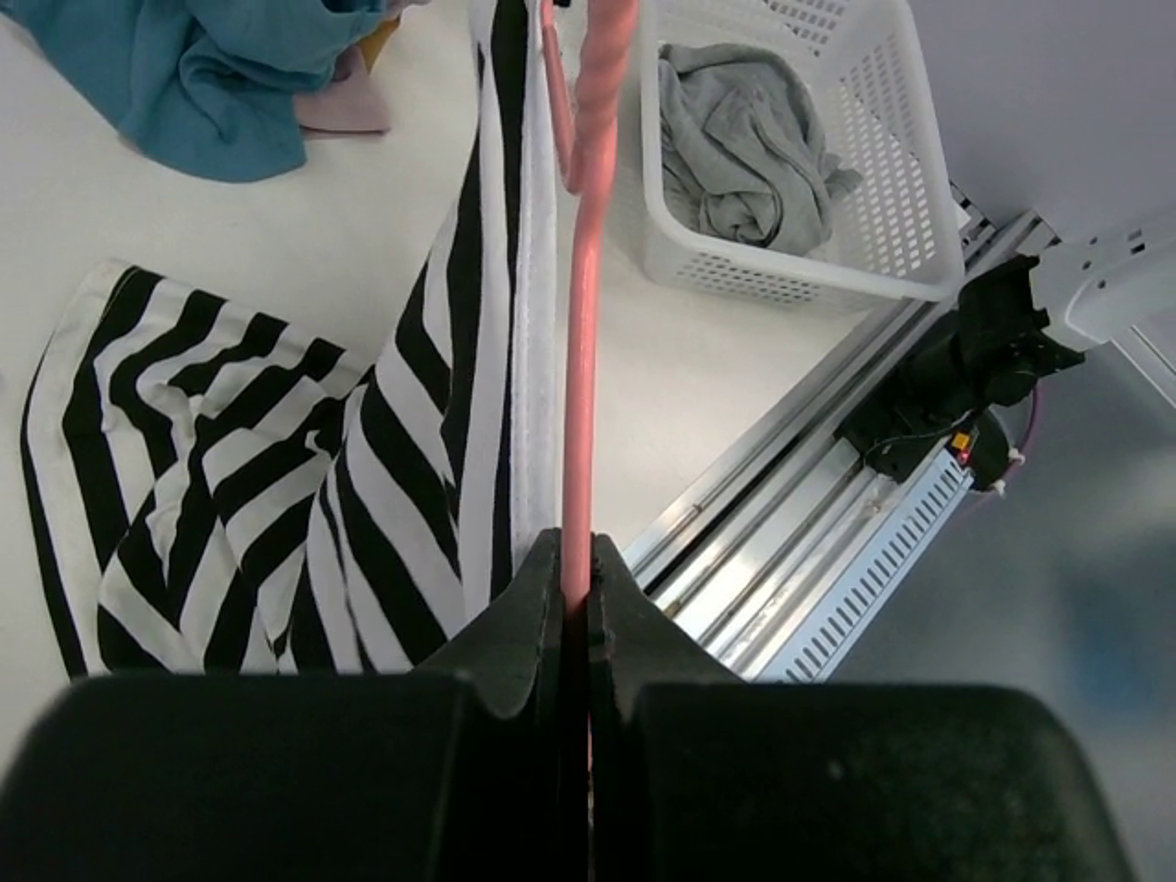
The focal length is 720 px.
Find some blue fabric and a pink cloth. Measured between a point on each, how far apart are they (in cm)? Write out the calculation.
Blue fabric: pixel (193, 78), depth ≈ 49.9 cm
Pink cloth: pixel (350, 109), depth ≈ 53.3 cm
Gap across the image ≈ 9.9 cm
Depth gap = 53.3 - 49.9 = 3.4 cm
Distance = √(gap across the image² + depth gap²) = √(9.9² + 3.4²) = 10.5 cm
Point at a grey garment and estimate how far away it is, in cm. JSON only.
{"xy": [748, 164], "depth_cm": 55.6}
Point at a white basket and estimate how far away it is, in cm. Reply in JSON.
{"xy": [855, 50], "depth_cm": 68.5}
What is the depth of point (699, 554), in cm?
52.2
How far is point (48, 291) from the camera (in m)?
0.45
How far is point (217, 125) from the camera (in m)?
0.50
